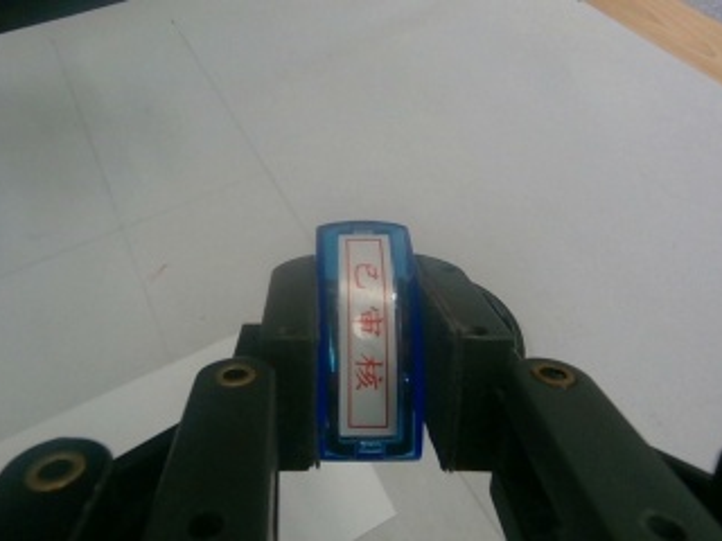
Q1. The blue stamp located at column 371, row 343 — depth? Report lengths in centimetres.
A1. Around 8.4 centimetres.

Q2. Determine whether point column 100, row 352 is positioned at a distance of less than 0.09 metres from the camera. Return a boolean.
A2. false

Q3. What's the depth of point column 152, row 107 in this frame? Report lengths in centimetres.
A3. 33.0 centimetres.

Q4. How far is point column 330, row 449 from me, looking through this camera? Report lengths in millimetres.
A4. Around 83 millimetres.

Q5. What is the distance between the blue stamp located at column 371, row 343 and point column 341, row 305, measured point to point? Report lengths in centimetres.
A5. I get 0.8 centimetres.

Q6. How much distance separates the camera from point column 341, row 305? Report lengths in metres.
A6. 0.086 metres.

